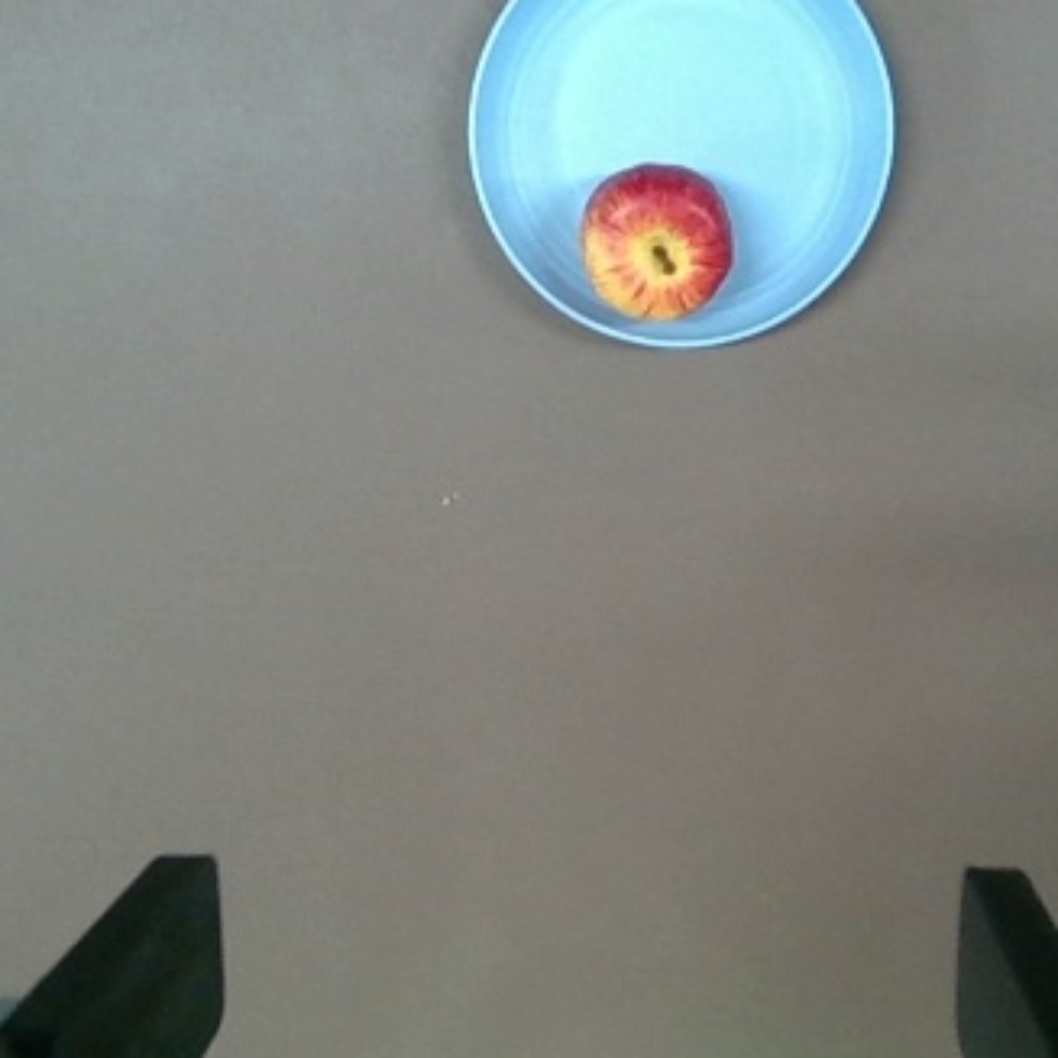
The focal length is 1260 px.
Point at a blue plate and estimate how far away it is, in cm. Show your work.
Location: (684, 33)
Opposite edges: (470, 127), (891, 127)
Size in pixels = 891 − 470 = 421 px
Physical size ≈ 19.8 cm
Distance from the camera = focal length × physical size / size in pixels = 1260 × 19.8 / 421 = 59.3 cm
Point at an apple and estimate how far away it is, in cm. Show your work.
Location: (655, 224)
Opposite edges: (656, 163), (656, 318)
Size in pixels = 318 − 163 = 155 px
Physical size ≈ 6.9 cm
Distance from the camera = focal length × physical size / size in pixels = 1260 × 6.9 / 155 = 56.1 cm
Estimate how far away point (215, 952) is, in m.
0.150
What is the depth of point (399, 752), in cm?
67.7
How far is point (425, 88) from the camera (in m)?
0.606
